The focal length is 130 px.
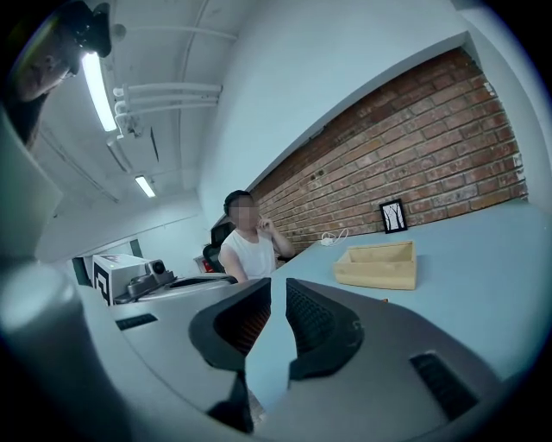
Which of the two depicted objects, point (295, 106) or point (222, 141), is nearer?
point (295, 106)

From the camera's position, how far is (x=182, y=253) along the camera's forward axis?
377.0 cm

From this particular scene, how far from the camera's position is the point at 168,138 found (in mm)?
1881

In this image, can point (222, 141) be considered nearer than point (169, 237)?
Yes

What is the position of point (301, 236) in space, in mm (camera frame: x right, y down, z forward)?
(211, 154, 1097)

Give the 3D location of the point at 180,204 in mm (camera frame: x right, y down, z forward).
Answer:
(-3425, -495, 4037)

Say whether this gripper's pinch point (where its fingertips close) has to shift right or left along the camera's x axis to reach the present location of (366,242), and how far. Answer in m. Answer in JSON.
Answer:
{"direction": "right", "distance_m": 0.461}

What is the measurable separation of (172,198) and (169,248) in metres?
1.757

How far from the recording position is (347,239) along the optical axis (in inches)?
28.78

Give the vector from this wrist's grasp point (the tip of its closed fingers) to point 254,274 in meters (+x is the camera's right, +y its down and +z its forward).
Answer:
(-0.142, 0.319, 0.701)

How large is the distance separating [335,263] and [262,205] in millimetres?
1147

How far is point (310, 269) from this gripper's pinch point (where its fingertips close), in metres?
0.522

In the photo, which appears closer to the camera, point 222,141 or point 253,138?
point 253,138

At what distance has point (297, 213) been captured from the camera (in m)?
1.056

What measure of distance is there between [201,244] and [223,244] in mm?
4131

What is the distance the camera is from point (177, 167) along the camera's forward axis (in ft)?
9.426

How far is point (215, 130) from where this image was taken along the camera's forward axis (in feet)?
5.295

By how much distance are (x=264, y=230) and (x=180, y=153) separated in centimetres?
309.4

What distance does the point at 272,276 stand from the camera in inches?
25.58

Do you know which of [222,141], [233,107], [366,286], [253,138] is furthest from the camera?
[222,141]

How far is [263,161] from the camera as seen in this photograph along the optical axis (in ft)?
3.256

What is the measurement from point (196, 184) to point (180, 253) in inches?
96.13

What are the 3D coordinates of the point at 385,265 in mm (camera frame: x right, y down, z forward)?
(263, 114, 251)

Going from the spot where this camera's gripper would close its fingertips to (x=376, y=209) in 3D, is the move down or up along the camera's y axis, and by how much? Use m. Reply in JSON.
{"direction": "up", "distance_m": 0.099}

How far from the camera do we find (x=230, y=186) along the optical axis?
163.1cm

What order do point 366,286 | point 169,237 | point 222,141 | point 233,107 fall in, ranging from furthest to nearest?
point 169,237, point 222,141, point 233,107, point 366,286

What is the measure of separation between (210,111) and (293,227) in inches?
86.19
